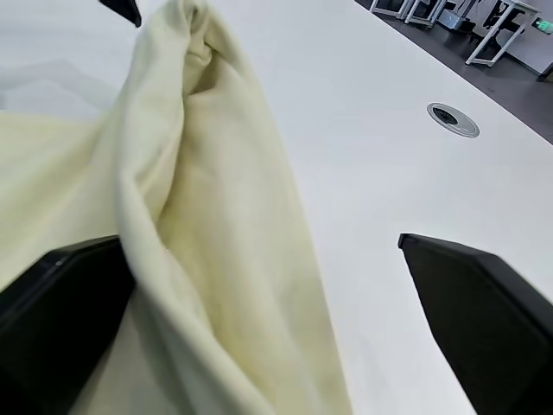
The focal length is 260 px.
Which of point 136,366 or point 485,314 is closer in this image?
point 485,314

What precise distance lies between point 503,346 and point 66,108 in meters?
0.244

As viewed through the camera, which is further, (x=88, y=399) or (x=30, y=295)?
(x=88, y=399)

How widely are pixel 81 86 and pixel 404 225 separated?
25.5 cm

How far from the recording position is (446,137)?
0.907ft

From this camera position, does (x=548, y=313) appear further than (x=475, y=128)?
No

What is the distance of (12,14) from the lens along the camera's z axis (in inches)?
8.92

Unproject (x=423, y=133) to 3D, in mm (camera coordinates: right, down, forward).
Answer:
(152, -91, 270)

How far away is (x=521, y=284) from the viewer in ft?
0.183

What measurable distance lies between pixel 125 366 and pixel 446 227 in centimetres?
21.1

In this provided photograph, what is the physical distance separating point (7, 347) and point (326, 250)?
12.6 centimetres

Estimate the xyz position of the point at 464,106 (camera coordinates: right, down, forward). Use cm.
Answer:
(23.8, -14.5, 33.0)

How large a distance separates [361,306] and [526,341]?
0.280 feet

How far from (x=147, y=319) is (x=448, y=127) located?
33.4 centimetres

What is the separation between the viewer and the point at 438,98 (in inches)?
12.76

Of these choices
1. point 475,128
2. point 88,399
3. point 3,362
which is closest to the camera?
point 3,362

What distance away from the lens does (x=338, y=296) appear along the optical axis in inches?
5.15

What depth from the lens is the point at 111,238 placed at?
0.081 m

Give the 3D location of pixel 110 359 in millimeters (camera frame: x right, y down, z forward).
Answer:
(-51, 42, 81)

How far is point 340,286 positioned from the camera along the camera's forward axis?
134 mm

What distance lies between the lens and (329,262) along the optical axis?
14.2 centimetres

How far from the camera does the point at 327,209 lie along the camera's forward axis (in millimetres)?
169

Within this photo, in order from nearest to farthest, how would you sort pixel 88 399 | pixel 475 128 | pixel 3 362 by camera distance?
pixel 3 362 → pixel 88 399 → pixel 475 128
